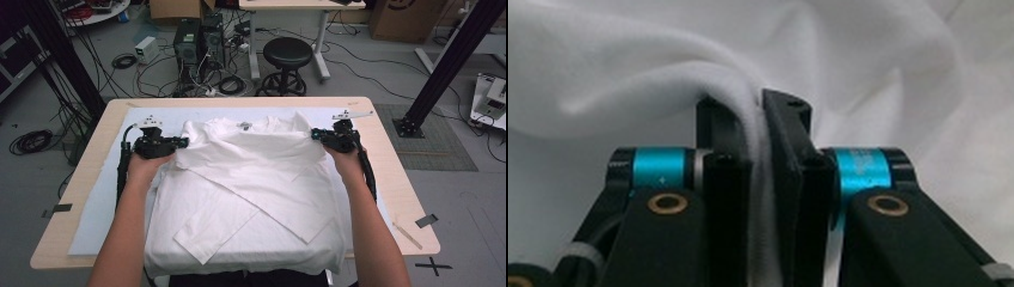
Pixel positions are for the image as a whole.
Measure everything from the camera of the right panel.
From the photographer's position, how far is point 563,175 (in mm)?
181

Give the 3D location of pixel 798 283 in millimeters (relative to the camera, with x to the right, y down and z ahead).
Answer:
(7, 26, 89)

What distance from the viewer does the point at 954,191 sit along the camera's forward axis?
9.25 inches

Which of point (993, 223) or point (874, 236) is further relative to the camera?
point (993, 223)

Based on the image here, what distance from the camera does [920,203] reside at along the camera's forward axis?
0.08m

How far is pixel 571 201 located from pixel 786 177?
0.12 meters

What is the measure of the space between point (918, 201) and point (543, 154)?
0.16 metres

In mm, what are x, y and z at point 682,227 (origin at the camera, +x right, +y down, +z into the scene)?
(-12, 12, 69)

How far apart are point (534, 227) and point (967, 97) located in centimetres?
23.8

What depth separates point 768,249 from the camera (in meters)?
0.10

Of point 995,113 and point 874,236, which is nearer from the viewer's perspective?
point 874,236

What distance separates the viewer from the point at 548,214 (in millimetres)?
170

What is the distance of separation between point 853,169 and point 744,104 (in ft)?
0.10

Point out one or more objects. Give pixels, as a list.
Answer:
- white cloth (759, 154)

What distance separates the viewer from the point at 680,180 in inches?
3.43

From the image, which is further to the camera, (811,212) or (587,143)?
(587,143)

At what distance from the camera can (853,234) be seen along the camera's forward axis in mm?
77

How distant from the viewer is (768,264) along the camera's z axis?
0.10m
